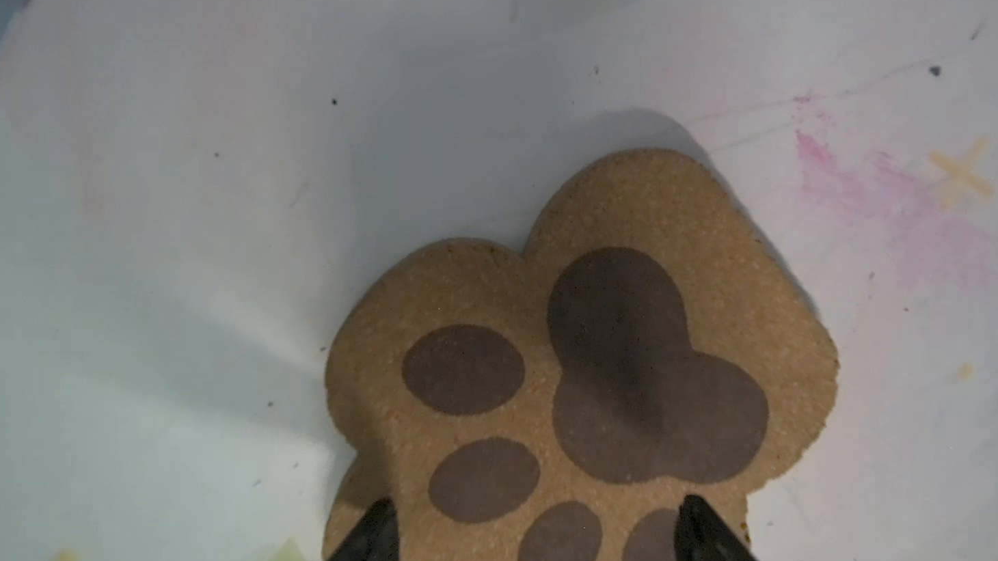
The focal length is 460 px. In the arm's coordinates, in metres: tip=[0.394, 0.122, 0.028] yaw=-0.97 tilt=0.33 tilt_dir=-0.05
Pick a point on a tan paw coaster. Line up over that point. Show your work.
Tan paw coaster: at (577, 373)
Where the gripper would land: (527, 453)
Gap right in the image ≈ 0.013 m
Gap up in the image ≈ 0.018 m
Image right, in the arm's axes = (cos(yaw), sin(yaw)) = (cos(-0.97), sin(-0.97)) = (0.565, -0.825)
Image up, in the arm's axes = (-sin(yaw), cos(yaw)) = (0.825, 0.565)
Move = gap right × image right + gap up × image up = 0.013 × (0.565, -0.825) + 0.018 × (0.825, 0.565) = (0.022, -0.001) m
New position = tip + move = (0.394, 0.122) + (0.022, -0.001) = (0.416, 0.121) m
Distance to move = √(0.022² + (-0.001)²) = 0.022 m
Lined up before the move (within 0.02 m)? 0.022 ≥ 0.02, so no
